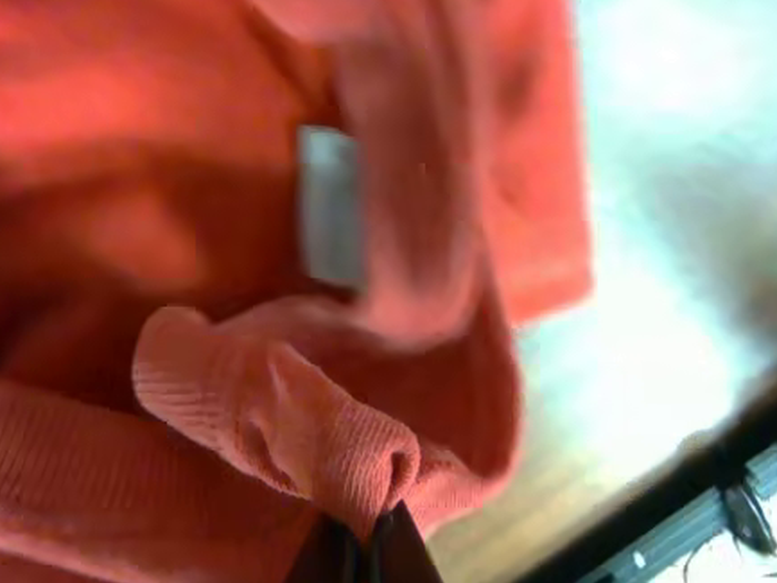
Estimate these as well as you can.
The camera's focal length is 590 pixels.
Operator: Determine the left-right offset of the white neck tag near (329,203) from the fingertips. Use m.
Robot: 0.010 m left
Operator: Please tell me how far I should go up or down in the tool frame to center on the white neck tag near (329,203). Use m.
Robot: 0.031 m up
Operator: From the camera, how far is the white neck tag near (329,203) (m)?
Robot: 0.154 m
